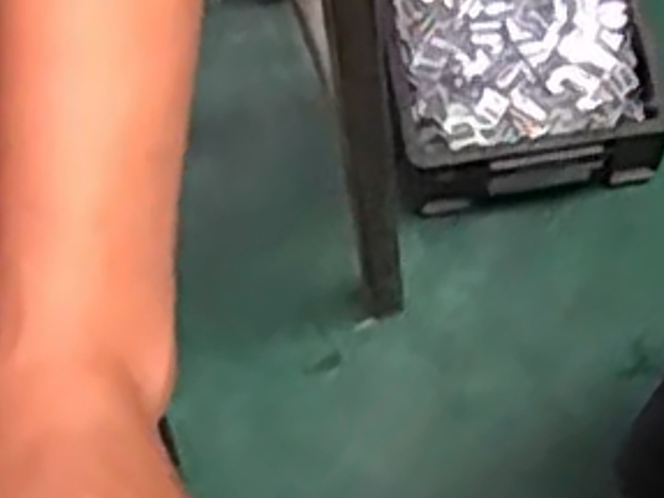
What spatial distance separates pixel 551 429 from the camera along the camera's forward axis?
4.218 ft

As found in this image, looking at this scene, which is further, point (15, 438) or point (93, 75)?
point (93, 75)

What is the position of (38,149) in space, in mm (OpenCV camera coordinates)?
(-71, -25, 361)

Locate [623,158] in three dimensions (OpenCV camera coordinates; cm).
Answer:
(27.6, -8.5, 134.7)

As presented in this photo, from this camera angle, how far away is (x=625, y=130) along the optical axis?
4.270 feet

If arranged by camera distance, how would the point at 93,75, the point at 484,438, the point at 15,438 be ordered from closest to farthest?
the point at 15,438, the point at 93,75, the point at 484,438

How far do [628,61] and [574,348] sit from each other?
26.9 cm

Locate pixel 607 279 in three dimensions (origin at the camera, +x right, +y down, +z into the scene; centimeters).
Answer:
(26.2, 2.9, 135.7)

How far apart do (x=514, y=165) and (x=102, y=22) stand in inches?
37.49

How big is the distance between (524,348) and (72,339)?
0.999 m

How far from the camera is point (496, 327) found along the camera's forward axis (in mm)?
1328

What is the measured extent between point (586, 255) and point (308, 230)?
0.870 ft

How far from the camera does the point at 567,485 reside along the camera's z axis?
49.62 inches

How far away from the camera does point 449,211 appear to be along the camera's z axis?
1.348 m

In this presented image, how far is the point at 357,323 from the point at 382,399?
74 mm

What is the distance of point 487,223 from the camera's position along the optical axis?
137.9 cm

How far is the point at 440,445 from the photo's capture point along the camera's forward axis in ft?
4.258

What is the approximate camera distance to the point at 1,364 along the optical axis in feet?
1.137

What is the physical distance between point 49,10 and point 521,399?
3.223 ft

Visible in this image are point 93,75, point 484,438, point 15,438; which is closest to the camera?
point 15,438

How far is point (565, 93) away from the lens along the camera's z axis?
1301mm

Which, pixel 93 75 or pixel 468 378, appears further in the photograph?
pixel 468 378

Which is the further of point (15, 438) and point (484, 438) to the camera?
point (484, 438)
